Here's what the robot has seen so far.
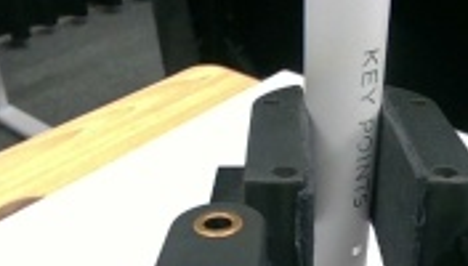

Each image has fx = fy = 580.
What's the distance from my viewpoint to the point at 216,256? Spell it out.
six centimetres
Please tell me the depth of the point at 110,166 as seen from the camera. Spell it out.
thirty-nine centimetres
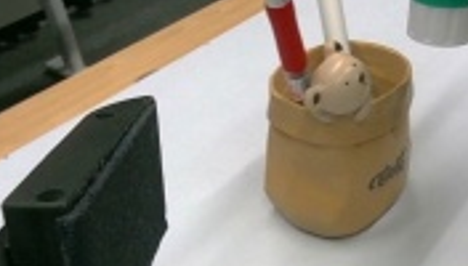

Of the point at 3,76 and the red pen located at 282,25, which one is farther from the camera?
the point at 3,76
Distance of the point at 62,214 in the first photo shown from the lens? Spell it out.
thirty-five centimetres
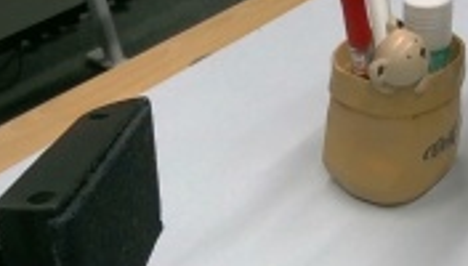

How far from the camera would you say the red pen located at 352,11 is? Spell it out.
twenty-six centimetres
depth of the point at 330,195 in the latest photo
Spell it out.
thirty-four centimetres
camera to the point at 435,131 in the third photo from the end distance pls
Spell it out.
eight centimetres
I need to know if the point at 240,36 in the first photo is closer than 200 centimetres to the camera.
yes
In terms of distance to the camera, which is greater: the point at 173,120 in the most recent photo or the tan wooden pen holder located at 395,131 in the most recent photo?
the point at 173,120 in the most recent photo
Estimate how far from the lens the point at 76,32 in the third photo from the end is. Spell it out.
two hundred forty-two centimetres
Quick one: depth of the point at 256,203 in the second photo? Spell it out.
thirty-four centimetres
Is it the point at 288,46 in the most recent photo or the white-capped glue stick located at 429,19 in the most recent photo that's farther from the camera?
the point at 288,46 in the most recent photo
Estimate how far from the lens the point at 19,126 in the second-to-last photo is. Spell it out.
forty-nine centimetres
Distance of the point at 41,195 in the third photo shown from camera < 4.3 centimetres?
no
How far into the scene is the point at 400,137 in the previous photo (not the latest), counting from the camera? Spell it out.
twenty-nine centimetres
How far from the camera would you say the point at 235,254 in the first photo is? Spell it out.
six centimetres
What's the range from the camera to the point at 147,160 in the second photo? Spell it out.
ten centimetres
